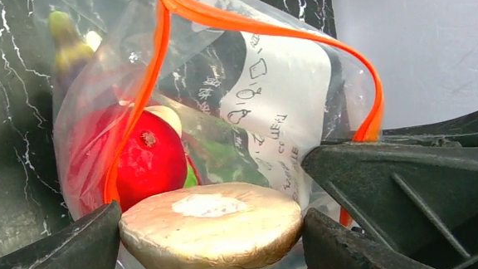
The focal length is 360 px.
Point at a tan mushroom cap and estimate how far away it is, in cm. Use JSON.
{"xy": [207, 232], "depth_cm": 11.7}
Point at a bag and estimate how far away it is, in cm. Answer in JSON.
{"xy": [269, 89], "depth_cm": 14.4}
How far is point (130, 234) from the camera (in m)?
0.126
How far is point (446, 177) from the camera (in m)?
0.142
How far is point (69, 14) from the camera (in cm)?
33.9
